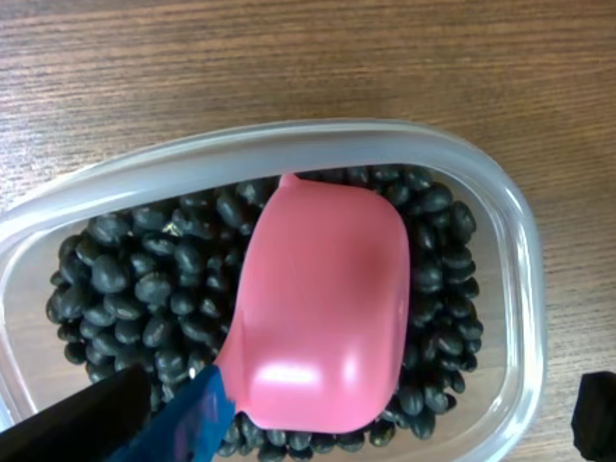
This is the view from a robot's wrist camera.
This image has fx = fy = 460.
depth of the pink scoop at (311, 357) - 5in
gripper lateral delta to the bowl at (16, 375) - left 4in
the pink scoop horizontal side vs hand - left
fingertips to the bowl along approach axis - 1in
